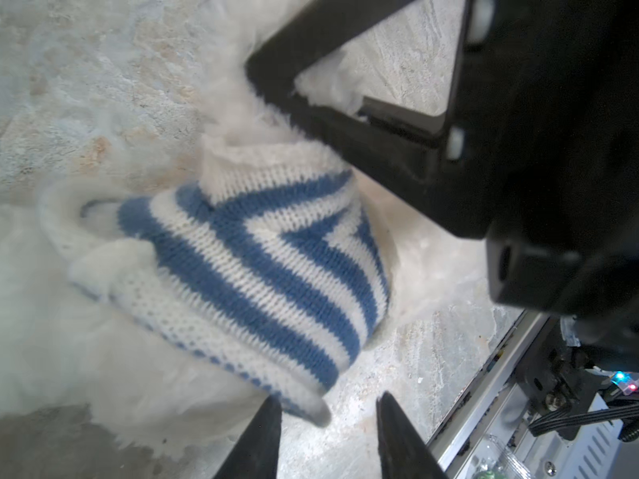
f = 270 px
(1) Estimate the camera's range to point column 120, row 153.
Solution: 8.5 inches
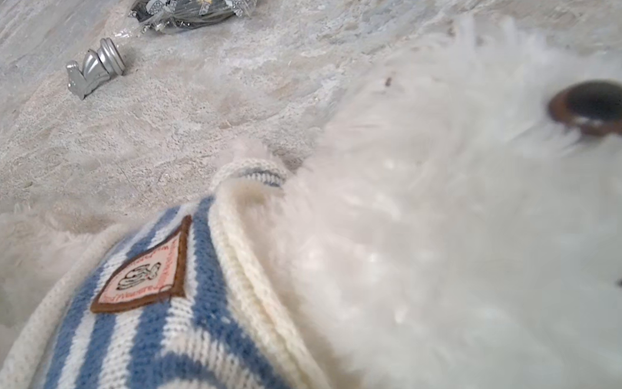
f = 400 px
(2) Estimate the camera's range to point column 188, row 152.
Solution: 10.6 inches
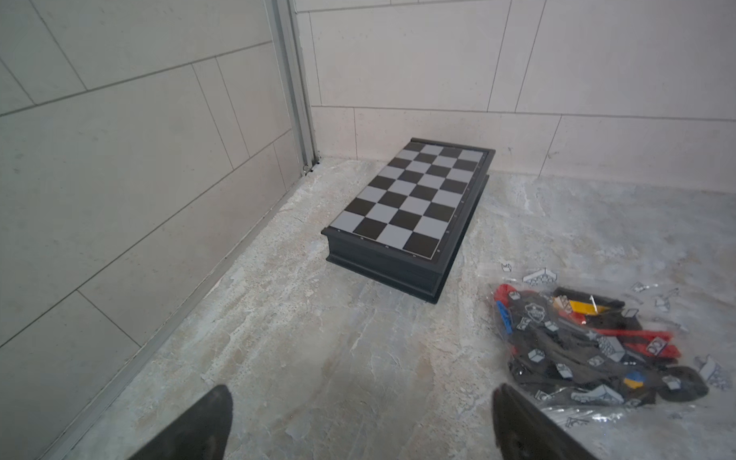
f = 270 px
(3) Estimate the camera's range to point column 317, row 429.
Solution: 6.9 inches
